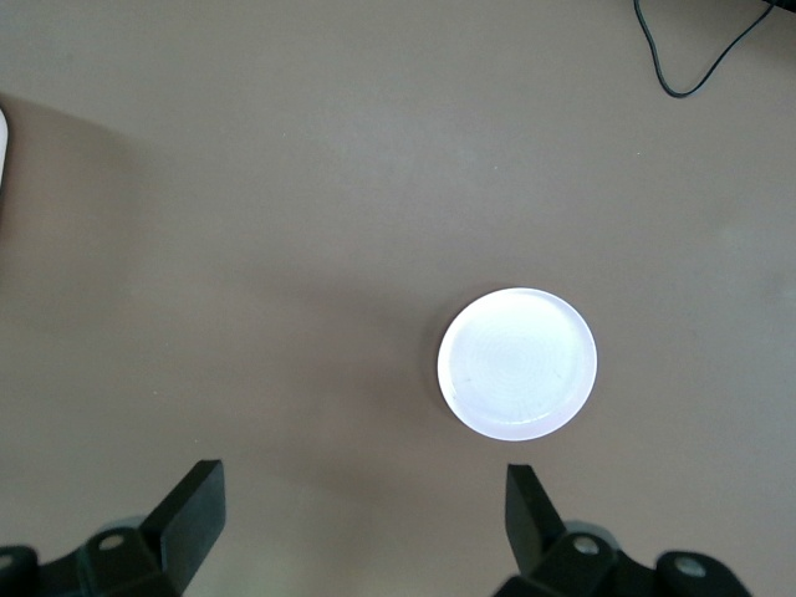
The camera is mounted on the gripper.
Q: The white plate at (518, 353) sits on which side of the fingers, left or right?
A: right
Q: Checking: how far is the white plate at (518, 353) from my camera right now? Give it in meters. Just the number.
A: 0.566
